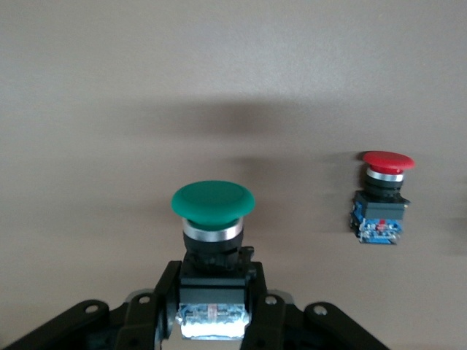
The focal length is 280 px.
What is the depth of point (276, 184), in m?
0.267
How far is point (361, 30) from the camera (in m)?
0.227
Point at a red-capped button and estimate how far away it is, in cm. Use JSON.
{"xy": [383, 162], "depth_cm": 22.6}
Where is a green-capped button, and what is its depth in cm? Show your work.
Pixel: (213, 203)
Edge pixels: (171, 204), (254, 204)
Size in the image = 254 - 171 = 83 px
True size ≈ 3.8 cm
Depth = focal length · true size / size in the image = 280 · 3.8 / 83 = 12.8 cm
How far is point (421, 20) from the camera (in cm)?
22.2
